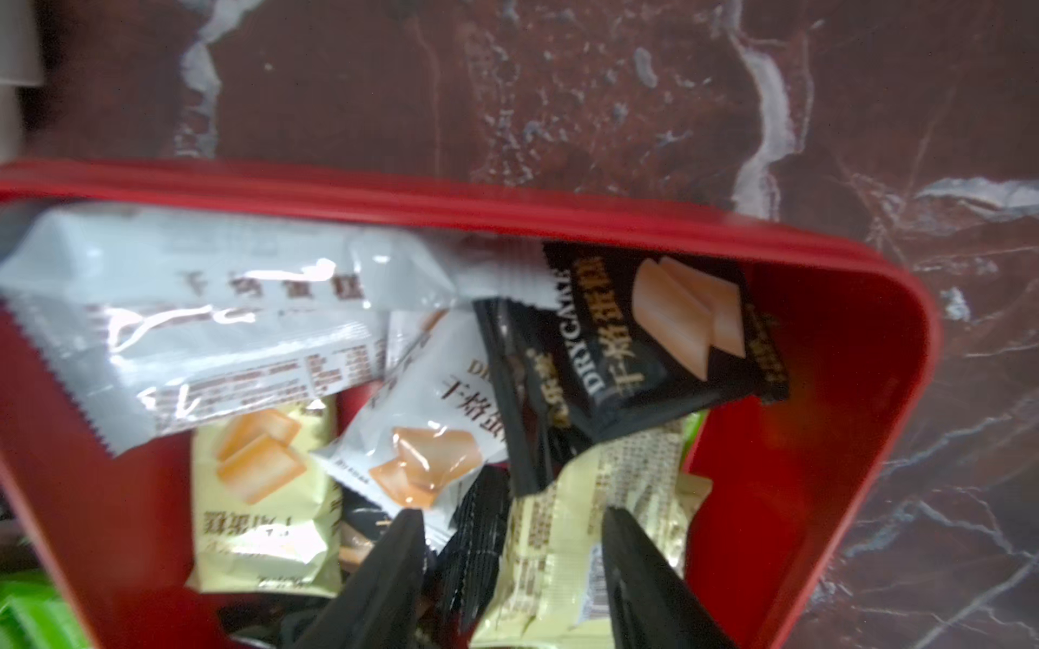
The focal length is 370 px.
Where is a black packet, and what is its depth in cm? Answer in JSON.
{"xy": [593, 379], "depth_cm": 7.8}
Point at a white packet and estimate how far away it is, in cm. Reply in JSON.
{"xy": [413, 449], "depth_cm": 10.4}
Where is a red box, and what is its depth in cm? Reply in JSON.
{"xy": [791, 458], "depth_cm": 9.7}
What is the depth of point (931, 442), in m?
0.149
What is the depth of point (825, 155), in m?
0.110
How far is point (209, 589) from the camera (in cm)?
12.4
